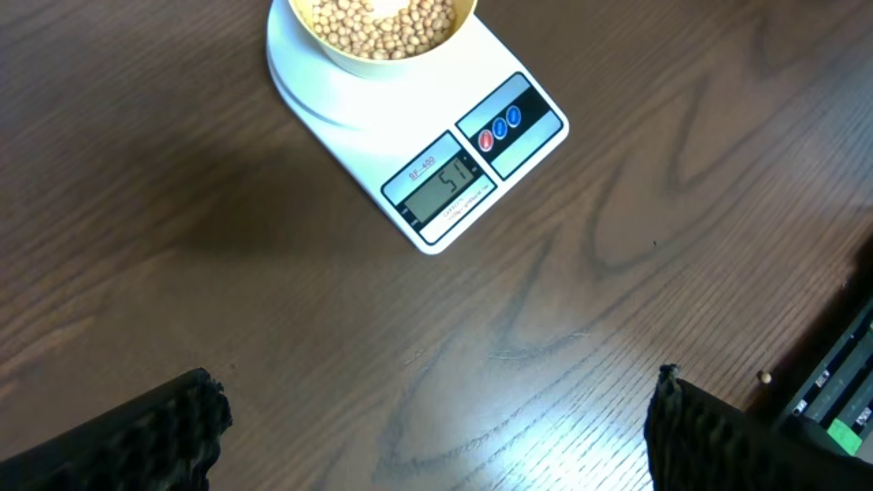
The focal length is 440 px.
Prompt: From the jaws, how far left or right is the bowl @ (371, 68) (cm)? Leave out the unit. Count right as positive.
Response: -4.0

Prompt: Along the viewing direction, how far away is the bowl (cm)? Leave out the unit.
Response: 26.4

Prompt: Fingertips to the scale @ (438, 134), what's the distance (cm)? Leave out the unit.
Response: 25.3

Prompt: Tell me the up/down offset of the bowl relative to the end effector's line of sight in the wrist image. In cm, please. Leave out the unit. Use signs: + is down.
Response: -5.1

